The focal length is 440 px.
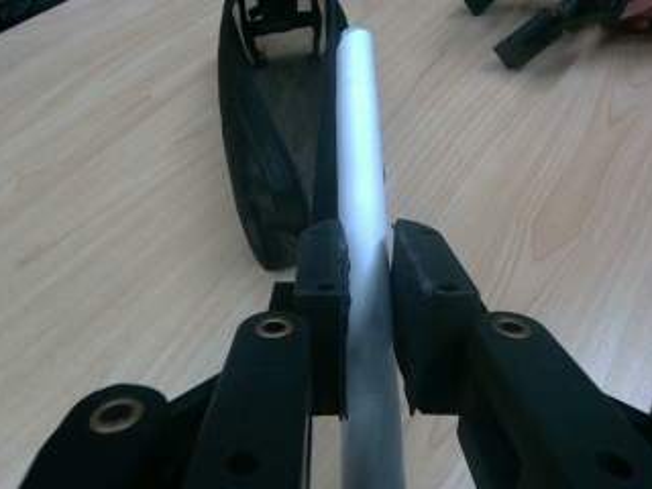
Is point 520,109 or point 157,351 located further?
point 520,109

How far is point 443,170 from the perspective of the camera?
26.6cm

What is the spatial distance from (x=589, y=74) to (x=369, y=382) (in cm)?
32.2

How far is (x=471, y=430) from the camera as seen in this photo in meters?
0.075

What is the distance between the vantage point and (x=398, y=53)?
34.1cm

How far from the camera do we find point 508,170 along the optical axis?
263 mm

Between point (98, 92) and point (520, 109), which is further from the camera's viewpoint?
point (98, 92)

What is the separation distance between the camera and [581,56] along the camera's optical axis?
1.072 ft

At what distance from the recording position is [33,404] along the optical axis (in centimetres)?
19.5

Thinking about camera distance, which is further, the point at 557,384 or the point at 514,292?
the point at 514,292

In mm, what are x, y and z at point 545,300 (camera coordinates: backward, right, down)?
(-212, 105, 27)

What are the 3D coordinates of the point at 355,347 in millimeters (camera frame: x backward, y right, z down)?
(-95, 6, 22)

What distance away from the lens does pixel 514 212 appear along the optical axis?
243 millimetres

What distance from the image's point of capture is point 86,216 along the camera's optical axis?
259 millimetres

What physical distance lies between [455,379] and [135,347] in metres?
0.173

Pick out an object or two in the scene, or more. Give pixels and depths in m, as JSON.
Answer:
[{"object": "silver pen", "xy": [361, 174], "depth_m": 0.120}]

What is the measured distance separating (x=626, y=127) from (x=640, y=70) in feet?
0.223

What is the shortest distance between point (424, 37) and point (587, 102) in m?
0.133
